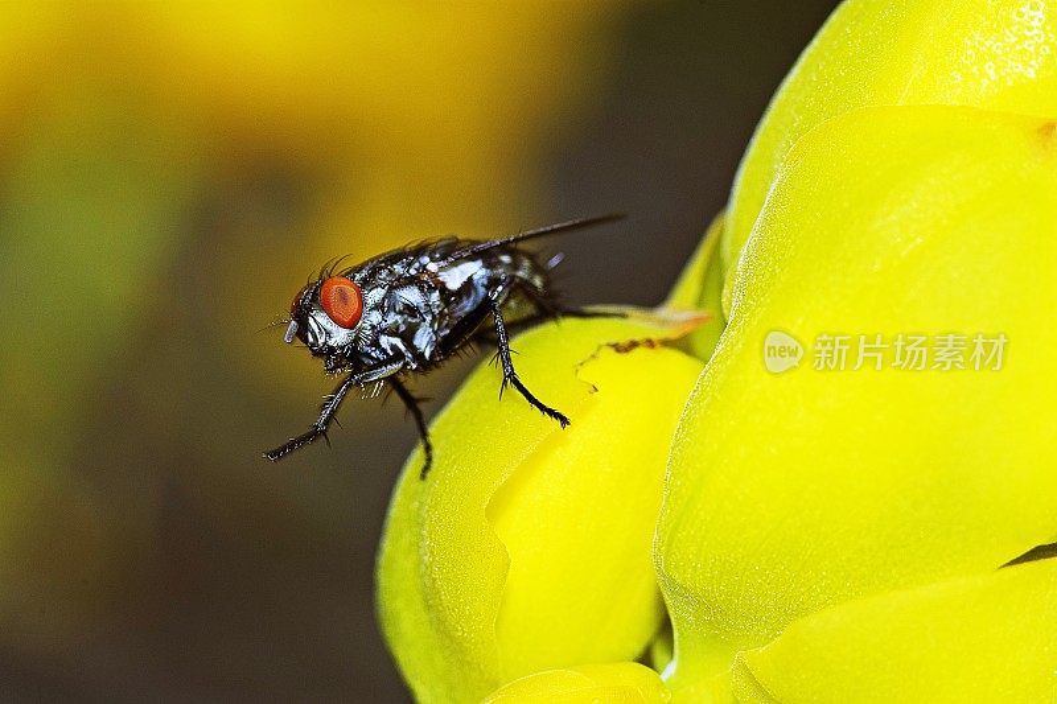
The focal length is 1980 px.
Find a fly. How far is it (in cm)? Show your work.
Pixel: (423, 316)
Endpoints: (264, 453), (621, 215)
Apparent span = √((621 - 264)² + (453 - 215)²) = 429 px
Real span ≈ 1.0 cm
Distance from the camera = focal length · real span / apparent span = 1980 · 1.0 / 429 = 4.6 cm
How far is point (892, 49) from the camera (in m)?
0.03
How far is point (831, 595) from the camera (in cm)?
3.4
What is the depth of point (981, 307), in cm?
3.2
